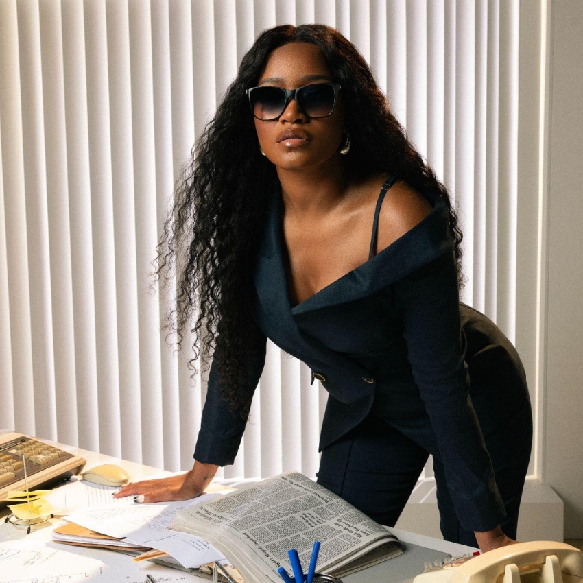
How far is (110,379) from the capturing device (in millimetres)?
2754

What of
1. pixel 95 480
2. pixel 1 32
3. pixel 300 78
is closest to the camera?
pixel 300 78

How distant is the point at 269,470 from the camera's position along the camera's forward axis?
285cm

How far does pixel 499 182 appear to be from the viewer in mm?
2832

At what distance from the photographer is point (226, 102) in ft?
4.56

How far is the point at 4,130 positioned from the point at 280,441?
1622 millimetres

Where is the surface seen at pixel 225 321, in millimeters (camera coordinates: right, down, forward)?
(-138, 62, 1448)

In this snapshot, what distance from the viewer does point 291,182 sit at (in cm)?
132

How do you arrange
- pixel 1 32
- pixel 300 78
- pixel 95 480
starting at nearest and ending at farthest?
pixel 300 78
pixel 95 480
pixel 1 32

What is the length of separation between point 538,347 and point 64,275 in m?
1.95

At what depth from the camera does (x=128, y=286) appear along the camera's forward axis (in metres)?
2.71

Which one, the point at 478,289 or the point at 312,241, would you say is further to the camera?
the point at 478,289

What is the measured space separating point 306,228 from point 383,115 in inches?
10.3

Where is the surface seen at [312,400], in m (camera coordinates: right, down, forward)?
(0.09, 0.45, 2.83)

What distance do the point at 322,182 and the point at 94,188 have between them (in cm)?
158

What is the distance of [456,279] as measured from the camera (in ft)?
3.94

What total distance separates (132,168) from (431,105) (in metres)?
1.21

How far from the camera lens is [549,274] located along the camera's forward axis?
2826 mm

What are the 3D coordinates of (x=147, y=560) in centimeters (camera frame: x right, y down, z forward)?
(-23, 42, 109)

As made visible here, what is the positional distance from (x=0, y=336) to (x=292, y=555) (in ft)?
7.10

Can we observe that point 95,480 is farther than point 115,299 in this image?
No

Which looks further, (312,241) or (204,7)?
(204,7)

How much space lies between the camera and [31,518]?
1230 millimetres
